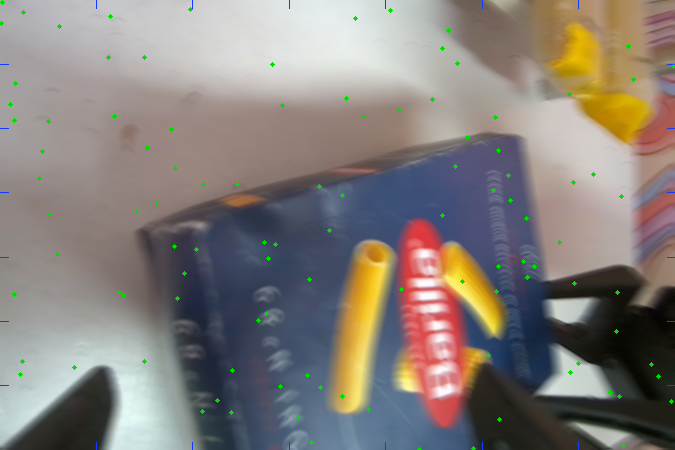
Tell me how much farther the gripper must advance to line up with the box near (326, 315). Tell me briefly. About 31 mm.
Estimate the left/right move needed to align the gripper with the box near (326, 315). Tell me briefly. 14 mm right or so.
